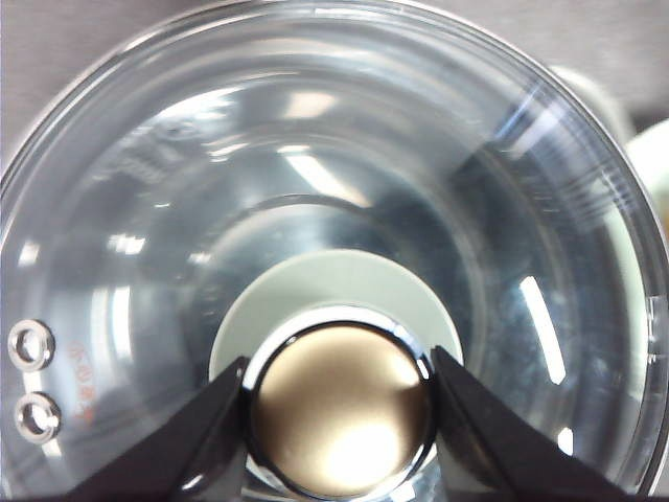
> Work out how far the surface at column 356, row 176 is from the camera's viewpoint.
approximately 26 centimetres
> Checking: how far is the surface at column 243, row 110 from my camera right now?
approximately 20 centimetres
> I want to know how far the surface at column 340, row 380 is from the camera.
approximately 10 centimetres
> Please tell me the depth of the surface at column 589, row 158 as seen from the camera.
approximately 18 centimetres
